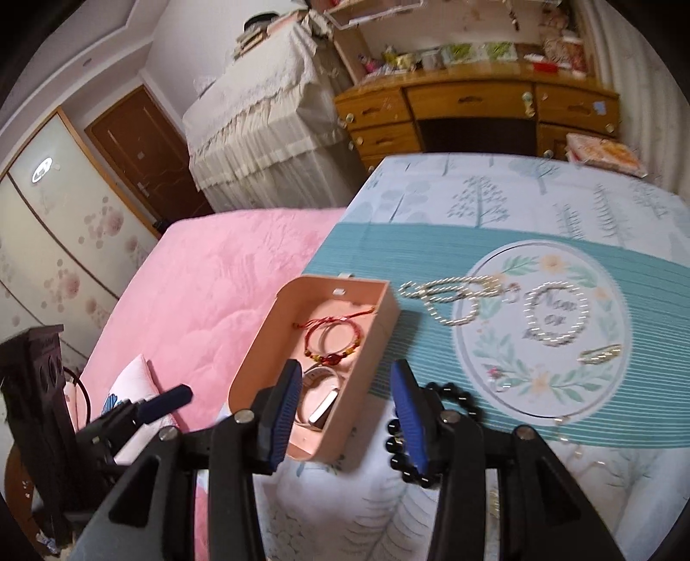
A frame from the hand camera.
Prompt: quick check: the spot at (x=373, y=82) or the desk @ (x=475, y=108) closer to cam?
[a] the spot at (x=373, y=82) [b] the desk @ (x=475, y=108)
Response: b

Prompt: Measure the straight-line distance from the spot at (x=545, y=455) to the desk @ (x=475, y=108).
[a] 20 inches [b] 84 inches [c] 171 inches [d] 41 inches
Response: d

Prompt: What is the depth value of the spot at (x=128, y=246)?
[a] 70 inches [b] 19 inches [c] 37 inches
Response: a

Prompt: From where the camera stands, is the spot at (x=545, y=455) or the spot at (x=169, y=111) closer?
[a] the spot at (x=169, y=111) [b] the spot at (x=545, y=455)
Response: b

Prompt: Identify the one closer to the camera: the spot at (x=204, y=367) or the spot at (x=297, y=156).
[a] the spot at (x=297, y=156) [b] the spot at (x=204, y=367)
Response: b

Prompt: Checking: how far is the spot at (x=519, y=216) from my camera right now?
[a] 23 inches [b] 11 inches [c] 5 inches
Response: b

Prompt: How far off is the spot at (x=169, y=111) from the spot at (x=297, y=156)?
[a] 98 inches [b] 142 inches [c] 68 inches [d] 47 inches
Response: a

